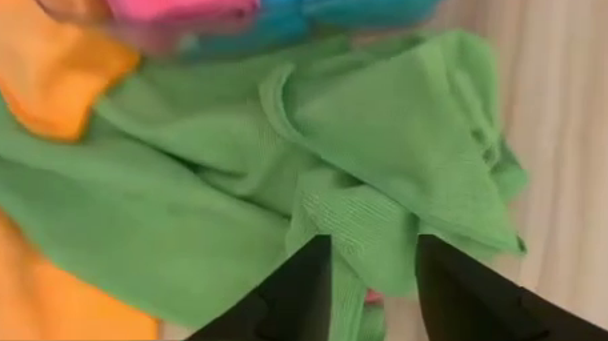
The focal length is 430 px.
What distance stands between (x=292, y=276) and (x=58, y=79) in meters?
0.292

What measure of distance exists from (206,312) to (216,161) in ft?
0.348

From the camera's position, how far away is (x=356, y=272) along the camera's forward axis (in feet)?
0.784

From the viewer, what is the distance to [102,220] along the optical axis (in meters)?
0.314

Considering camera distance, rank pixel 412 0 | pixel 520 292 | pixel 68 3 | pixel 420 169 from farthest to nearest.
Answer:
pixel 68 3
pixel 412 0
pixel 420 169
pixel 520 292

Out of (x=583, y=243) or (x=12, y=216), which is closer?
(x=583, y=243)

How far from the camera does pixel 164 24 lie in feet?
0.856

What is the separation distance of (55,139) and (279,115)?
6.40 inches

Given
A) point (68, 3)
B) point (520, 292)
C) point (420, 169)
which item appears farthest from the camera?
point (68, 3)

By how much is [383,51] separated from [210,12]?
0.401 feet

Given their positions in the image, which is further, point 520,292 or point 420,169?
point 420,169

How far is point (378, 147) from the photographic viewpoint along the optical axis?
23.5 centimetres

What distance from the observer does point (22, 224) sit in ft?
1.034

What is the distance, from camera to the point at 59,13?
309 millimetres

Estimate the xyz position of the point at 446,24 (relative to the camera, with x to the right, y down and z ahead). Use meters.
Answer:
(0.105, -0.108, 0.312)

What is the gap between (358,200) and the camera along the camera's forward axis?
0.753 feet

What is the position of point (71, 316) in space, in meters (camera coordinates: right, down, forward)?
(-0.165, 0.104, 0.318)

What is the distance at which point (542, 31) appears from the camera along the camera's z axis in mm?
303

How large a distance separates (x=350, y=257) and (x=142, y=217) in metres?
0.157

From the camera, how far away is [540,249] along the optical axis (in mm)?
290

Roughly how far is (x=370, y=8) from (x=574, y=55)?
0.156m

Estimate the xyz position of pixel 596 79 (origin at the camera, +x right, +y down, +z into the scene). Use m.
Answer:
(0.212, -0.066, 0.295)
